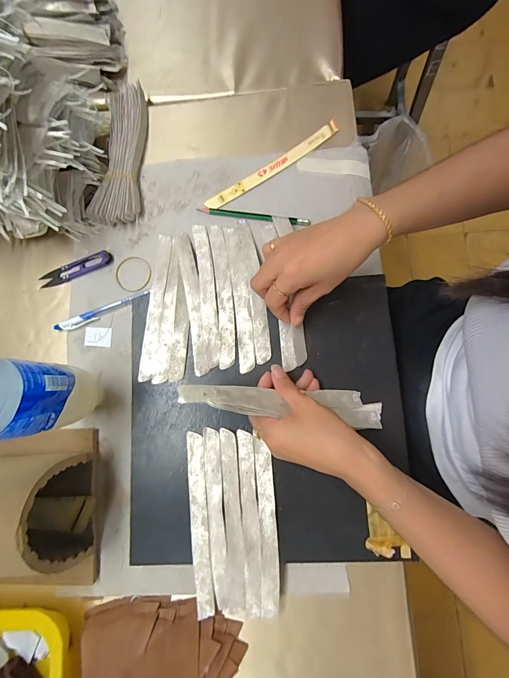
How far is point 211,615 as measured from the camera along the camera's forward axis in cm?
35.6

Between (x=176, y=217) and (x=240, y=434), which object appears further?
(x=176, y=217)

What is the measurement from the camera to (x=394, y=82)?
1.171m

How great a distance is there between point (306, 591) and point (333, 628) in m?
0.048

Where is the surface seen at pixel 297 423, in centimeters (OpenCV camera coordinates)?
(4.0, 7.8, 30.4)

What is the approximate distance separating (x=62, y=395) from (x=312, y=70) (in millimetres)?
538

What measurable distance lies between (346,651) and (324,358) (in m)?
0.315

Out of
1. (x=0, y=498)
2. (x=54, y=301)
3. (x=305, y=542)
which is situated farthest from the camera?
(x=54, y=301)

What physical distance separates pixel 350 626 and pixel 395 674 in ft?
0.192

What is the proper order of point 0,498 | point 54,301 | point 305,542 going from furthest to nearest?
point 54,301, point 305,542, point 0,498

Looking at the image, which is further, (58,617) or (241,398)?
(58,617)

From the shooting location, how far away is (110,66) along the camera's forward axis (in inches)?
18.68

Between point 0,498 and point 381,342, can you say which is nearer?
point 0,498

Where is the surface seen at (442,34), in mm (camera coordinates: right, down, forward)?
(379, -616, 666)

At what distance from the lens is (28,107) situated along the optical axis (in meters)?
0.360

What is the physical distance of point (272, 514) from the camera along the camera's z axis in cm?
35.1

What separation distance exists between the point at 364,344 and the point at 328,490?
165 mm

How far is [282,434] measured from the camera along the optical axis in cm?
29.9

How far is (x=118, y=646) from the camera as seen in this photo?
33.9cm

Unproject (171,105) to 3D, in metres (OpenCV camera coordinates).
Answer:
(-0.119, -0.333, 0.471)

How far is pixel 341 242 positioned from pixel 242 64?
1.204 feet

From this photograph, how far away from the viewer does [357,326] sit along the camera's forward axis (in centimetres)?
38.1

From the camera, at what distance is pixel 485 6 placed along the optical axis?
0.643 m
